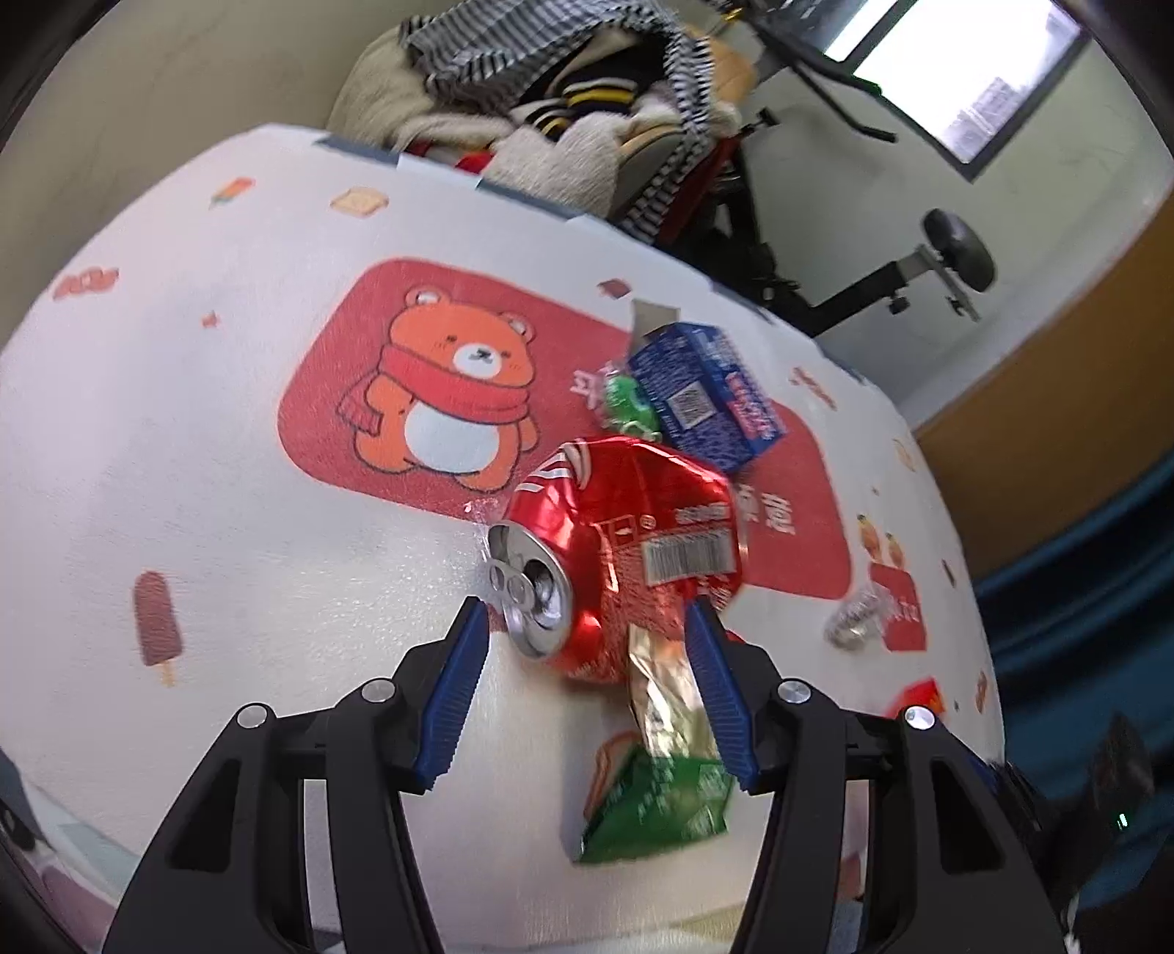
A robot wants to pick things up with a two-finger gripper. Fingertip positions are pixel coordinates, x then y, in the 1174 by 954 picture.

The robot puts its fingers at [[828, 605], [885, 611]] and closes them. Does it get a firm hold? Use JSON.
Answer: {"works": true}

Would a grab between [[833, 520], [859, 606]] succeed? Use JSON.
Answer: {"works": false, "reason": "finger_hits_object"}

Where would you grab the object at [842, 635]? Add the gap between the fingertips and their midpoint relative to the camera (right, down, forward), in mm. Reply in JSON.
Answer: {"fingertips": [[842, 572], [866, 664]], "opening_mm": 68, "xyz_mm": [185, 89, 259]}

